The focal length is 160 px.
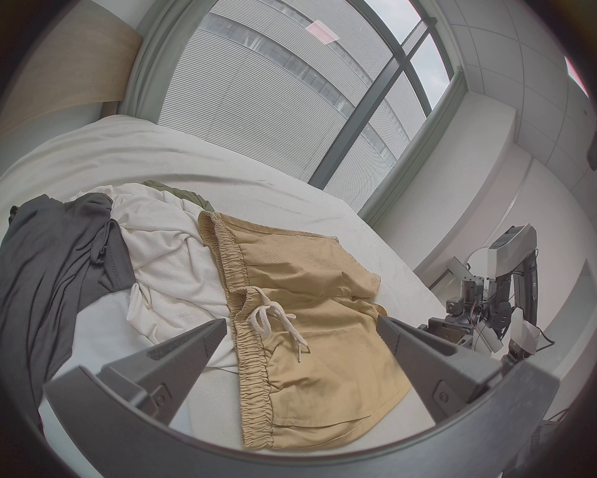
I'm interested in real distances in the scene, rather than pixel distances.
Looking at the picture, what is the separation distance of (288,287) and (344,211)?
98.8 centimetres

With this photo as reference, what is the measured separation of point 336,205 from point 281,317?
1.070 m

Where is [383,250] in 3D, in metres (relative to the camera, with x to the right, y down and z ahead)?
(0.525, 0.063, 0.907)

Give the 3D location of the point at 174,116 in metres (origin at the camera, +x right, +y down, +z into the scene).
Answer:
(-0.735, -0.735, 0.660)

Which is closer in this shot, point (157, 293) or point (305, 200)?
point (157, 293)

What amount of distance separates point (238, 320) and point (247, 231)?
19.2cm

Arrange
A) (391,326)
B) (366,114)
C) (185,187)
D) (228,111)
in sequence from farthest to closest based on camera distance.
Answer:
(366,114) → (228,111) → (185,187) → (391,326)

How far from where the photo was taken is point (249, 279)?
0.663ft

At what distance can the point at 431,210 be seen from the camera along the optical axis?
1.464 metres

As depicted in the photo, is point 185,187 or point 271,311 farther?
point 185,187

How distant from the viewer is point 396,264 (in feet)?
2.745

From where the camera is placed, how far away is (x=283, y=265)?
0.227 metres

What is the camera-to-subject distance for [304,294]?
25.1 centimetres

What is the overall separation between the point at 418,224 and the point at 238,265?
201.9 cm

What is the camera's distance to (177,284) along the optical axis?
0.145m

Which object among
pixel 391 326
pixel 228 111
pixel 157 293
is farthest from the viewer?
pixel 228 111

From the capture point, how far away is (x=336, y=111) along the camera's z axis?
1066 millimetres

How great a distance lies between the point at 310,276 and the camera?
0.800 ft

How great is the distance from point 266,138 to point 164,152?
2.602 ft

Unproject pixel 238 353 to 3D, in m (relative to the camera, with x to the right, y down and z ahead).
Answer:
(-0.063, 0.122, 0.144)

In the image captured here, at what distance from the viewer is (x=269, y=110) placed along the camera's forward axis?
90.1 cm

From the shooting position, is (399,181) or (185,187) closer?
(185,187)

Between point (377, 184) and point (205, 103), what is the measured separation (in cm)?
174.7
